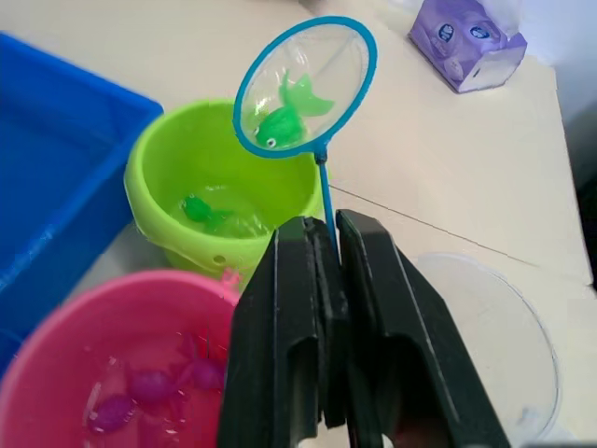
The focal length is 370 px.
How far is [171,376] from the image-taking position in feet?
0.676

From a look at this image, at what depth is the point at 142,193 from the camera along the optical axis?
19.1 centimetres

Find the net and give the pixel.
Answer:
(304, 88)

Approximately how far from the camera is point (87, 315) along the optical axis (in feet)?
0.525

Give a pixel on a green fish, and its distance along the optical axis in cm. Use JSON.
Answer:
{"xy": [284, 118], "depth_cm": 17.5}

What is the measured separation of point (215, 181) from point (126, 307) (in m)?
0.126

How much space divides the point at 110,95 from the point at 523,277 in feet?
1.292

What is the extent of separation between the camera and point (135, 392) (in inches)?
7.73

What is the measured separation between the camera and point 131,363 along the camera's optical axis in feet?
0.651

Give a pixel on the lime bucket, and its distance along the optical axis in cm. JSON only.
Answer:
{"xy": [218, 201], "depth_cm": 27.4}

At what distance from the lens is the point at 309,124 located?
0.170 metres

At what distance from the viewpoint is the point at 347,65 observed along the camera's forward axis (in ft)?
0.558

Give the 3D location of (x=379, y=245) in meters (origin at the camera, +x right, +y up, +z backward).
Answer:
(0.015, -0.005, -0.070)

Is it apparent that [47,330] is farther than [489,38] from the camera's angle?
No

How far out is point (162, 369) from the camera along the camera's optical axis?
20.5 cm

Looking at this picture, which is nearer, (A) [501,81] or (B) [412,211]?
(B) [412,211]

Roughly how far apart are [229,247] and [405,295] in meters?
0.131

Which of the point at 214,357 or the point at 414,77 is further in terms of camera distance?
the point at 414,77

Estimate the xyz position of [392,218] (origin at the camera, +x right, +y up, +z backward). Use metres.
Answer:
(0.087, 0.001, -0.344)

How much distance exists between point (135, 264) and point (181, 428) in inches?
4.26
